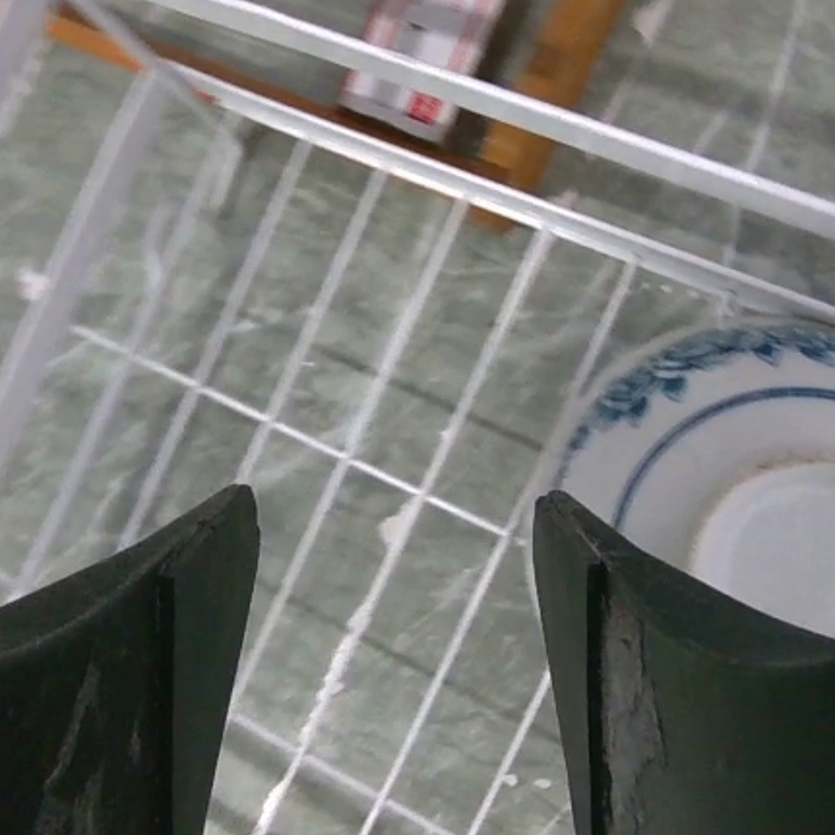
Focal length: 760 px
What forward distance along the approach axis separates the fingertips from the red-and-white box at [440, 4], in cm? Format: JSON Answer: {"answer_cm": 17.8}
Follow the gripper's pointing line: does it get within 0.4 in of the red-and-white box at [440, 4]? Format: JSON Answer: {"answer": false}
